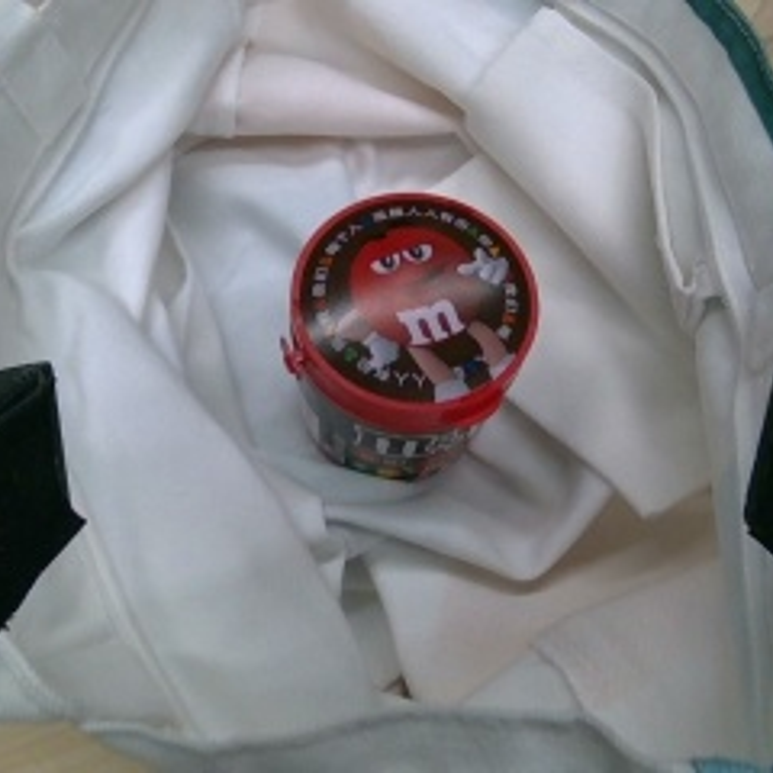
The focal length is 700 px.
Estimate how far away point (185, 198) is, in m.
0.277
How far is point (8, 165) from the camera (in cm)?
20.0
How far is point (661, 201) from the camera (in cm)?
21.8
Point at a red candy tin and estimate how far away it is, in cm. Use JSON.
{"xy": [410, 281], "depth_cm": 17.8}
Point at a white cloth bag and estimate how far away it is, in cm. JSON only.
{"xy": [549, 587], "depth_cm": 21.5}
